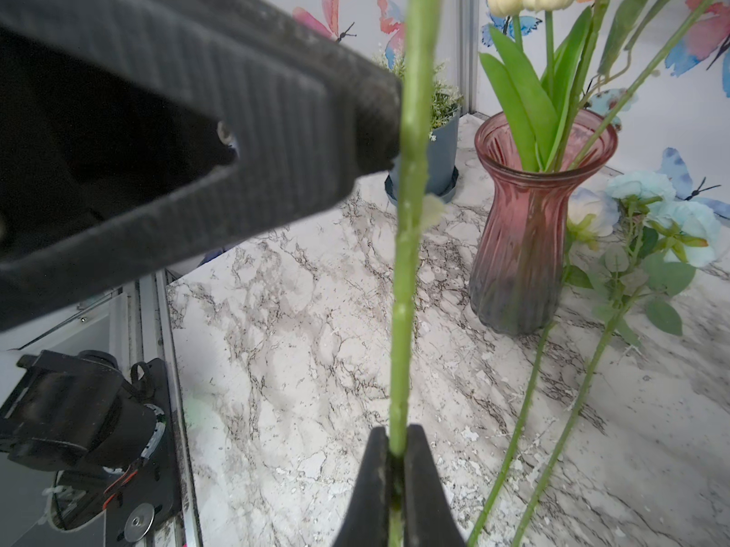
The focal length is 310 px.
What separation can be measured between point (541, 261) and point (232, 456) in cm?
38.3

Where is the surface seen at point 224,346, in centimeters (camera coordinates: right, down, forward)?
(-20.0, 9.8, 45.9)

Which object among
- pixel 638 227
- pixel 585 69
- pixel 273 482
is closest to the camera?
pixel 585 69

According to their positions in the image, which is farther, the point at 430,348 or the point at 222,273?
the point at 222,273

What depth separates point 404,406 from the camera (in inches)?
3.35

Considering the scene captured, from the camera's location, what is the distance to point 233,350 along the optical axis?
450 millimetres

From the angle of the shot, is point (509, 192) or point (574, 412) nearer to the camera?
point (509, 192)

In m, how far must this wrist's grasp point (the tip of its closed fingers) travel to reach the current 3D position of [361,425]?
0.271

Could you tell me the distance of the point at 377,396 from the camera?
1.173 ft

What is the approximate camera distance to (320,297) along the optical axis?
46.8 cm

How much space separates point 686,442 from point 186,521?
49.1cm

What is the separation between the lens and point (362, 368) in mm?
383

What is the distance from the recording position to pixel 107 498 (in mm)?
355

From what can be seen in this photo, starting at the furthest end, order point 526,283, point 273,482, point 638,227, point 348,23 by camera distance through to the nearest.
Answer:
point 348,23 → point 638,227 → point 273,482 → point 526,283

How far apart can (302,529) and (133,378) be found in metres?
0.297

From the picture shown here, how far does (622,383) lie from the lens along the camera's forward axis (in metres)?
0.299

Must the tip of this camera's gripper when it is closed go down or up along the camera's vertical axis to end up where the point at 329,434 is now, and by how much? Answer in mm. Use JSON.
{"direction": "down", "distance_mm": 118}

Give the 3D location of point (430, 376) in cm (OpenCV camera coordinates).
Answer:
(7.9, 11.3, 35.5)

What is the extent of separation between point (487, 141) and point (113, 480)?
1.641 feet

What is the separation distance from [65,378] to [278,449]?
204 mm

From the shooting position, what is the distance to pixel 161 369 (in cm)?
44.6

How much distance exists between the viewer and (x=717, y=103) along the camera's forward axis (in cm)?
35.2

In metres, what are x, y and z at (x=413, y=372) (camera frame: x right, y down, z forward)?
(0.060, 0.110, 0.363)

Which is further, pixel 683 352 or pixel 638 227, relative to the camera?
pixel 638 227

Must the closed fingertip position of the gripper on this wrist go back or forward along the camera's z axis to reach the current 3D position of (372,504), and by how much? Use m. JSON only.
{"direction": "back", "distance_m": 0.029}

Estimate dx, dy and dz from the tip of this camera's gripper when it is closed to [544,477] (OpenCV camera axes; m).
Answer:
(0.156, 0.123, 0.172)

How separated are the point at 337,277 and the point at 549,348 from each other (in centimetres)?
30.2
